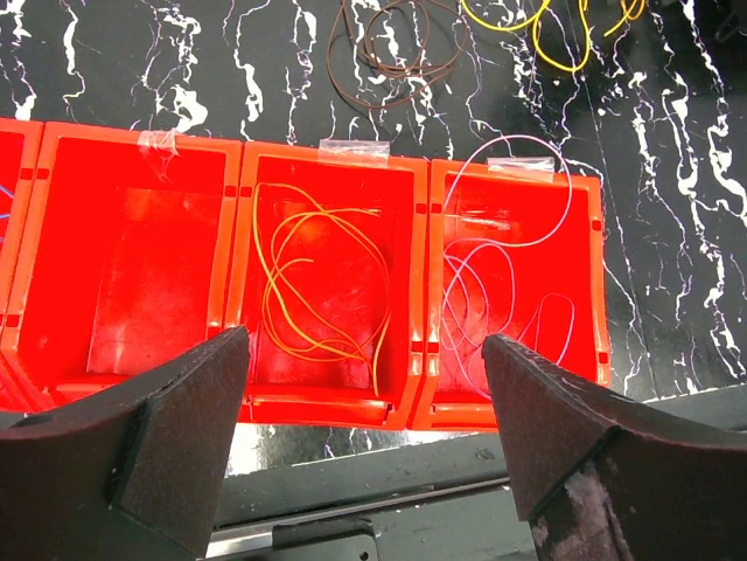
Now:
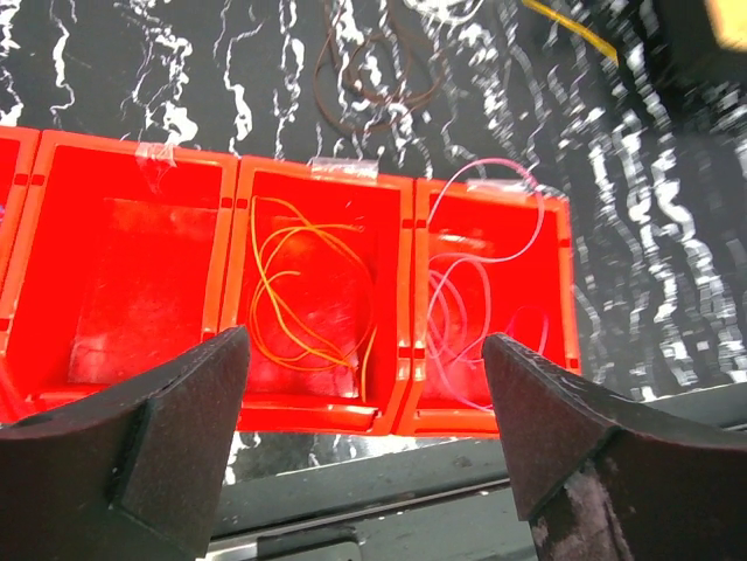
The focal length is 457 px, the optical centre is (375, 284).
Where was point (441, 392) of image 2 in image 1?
[461, 384]
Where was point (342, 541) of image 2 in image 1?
[358, 533]
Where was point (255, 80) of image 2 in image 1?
[265, 57]
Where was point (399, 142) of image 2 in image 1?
[419, 117]
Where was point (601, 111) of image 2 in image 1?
[644, 75]
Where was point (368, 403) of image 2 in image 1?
[381, 397]
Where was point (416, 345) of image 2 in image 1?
[429, 338]
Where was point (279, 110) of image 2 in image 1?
[291, 89]
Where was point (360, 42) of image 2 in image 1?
[377, 9]
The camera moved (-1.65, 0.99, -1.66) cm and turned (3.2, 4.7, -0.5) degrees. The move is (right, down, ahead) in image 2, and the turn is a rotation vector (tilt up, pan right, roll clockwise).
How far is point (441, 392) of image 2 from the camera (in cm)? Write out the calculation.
Same point in image 1: (461, 384)
Lens distortion: small
Without the rotation = (461, 384) rotated by (-3.2, -4.7, 0.5) degrees = (423, 410)
Shift in x = 423 - 441 = -18 px
Pixels from centre = 423 - 375 = 48 px
Depth = (focal length * move right - pixels from centre * move ahead) / shift = (457 * (-1.65) - 48 * (-1.66)) / (-18) = (-754.05 - (-79.68)) / (-18) = -674.37 / (-18) = 37.5 cm
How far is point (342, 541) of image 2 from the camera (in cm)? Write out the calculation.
Same point in image 1: (358, 533)
Lens distortion: small
Without the rotation = (358, 533) rotated by (-3.2, -4.7, 0.5) degrees = (317, 569)
Shift in y = 569 - 541 = 28 px
Pixels from centre = 569 - 284 = 285 px
Depth = (focal length * move down - pixels from centre * move ahead) / shift = (457 * 0.99 - 285 * (-1.66)) / 28 = (452.43 - (-473.1)) / 28 = 925.53 / 28 = 33.1 cm
